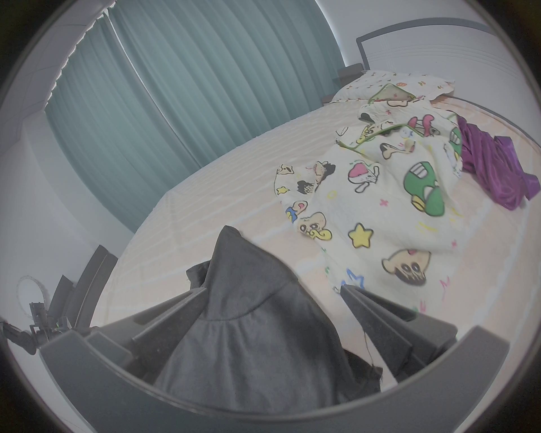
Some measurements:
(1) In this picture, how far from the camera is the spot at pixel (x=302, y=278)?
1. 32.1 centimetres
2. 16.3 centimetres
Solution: 2
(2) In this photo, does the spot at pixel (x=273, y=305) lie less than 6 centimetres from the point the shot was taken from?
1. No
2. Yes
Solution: 1
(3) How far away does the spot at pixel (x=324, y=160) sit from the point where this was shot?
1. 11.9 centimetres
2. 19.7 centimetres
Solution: 2
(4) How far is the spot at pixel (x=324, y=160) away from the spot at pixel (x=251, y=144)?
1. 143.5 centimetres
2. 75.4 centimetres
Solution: 2
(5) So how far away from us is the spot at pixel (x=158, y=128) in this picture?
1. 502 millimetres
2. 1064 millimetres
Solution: 2
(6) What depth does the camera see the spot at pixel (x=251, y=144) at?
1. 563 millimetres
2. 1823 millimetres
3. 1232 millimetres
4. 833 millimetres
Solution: 4
